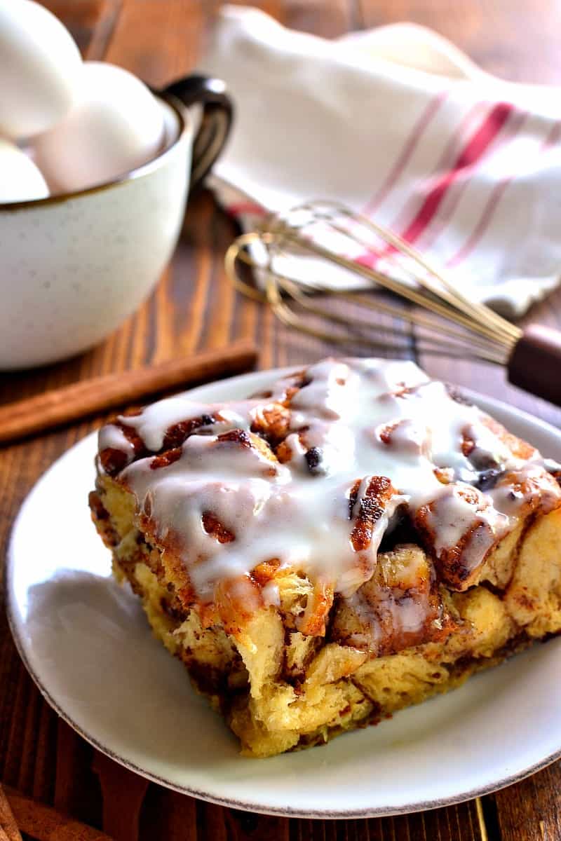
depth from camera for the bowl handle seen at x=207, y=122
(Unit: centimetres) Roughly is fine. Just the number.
56
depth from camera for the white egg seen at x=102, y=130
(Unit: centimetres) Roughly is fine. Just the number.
48
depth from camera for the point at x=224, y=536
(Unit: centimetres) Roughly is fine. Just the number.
37
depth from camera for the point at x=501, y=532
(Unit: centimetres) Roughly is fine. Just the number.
38
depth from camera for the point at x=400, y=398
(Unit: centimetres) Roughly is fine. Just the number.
41
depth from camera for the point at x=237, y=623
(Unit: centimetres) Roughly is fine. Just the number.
36
